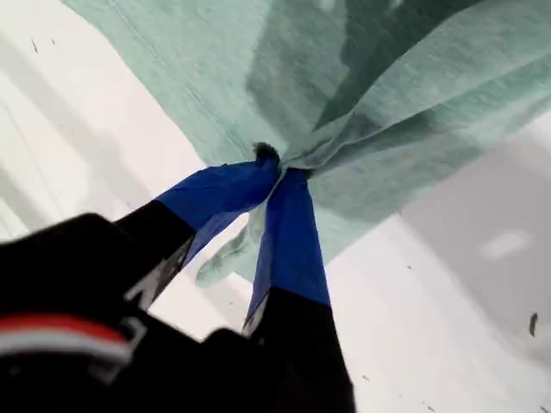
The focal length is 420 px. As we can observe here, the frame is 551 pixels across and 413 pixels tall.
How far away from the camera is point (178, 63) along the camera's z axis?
236mm

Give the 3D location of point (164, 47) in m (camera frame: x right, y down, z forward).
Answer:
(-0.060, -0.089, 0.236)

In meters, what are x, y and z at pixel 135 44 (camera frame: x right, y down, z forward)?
(-0.080, -0.095, 0.249)

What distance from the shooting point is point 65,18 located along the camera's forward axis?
0.274m

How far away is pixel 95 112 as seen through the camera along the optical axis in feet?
1.012

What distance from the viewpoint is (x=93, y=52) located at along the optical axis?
0.907 feet

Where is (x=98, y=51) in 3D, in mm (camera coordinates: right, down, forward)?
(-111, -100, 273)

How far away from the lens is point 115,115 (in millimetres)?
297

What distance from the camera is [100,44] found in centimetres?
26.8

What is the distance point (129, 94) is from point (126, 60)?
0.89 inches

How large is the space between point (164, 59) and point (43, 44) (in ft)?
0.396

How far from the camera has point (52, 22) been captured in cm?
28.4

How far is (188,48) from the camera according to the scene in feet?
0.743

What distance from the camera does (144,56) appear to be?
0.250m
